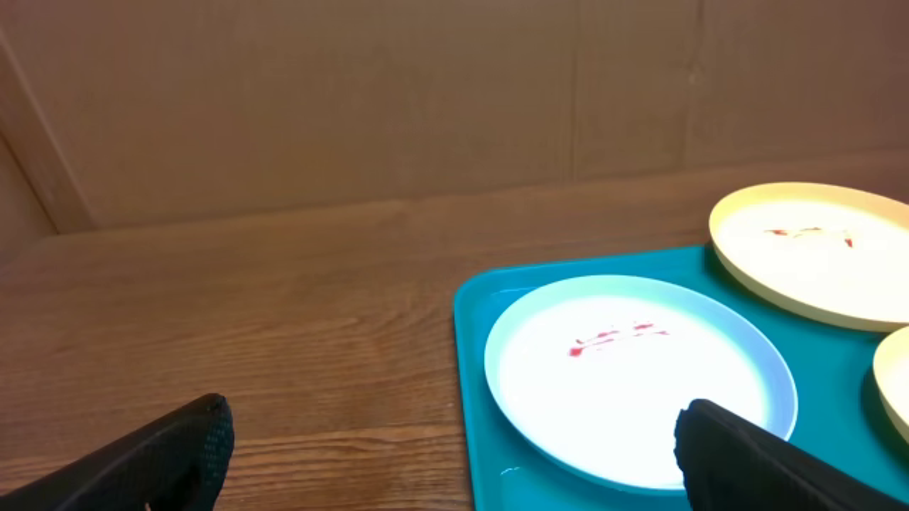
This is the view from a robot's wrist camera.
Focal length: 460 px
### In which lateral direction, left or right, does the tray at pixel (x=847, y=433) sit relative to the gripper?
right

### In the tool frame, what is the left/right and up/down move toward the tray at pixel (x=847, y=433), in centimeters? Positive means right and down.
22.3, 13.3

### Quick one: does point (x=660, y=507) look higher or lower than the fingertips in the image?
lower

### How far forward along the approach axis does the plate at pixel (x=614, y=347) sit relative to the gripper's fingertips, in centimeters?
20.0

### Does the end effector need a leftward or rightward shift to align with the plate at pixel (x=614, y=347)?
right

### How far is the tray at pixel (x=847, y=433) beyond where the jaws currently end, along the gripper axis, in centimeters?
11.9

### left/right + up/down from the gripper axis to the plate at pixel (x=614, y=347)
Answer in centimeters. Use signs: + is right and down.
11.4, 13.3

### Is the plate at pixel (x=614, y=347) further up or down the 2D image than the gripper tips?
up

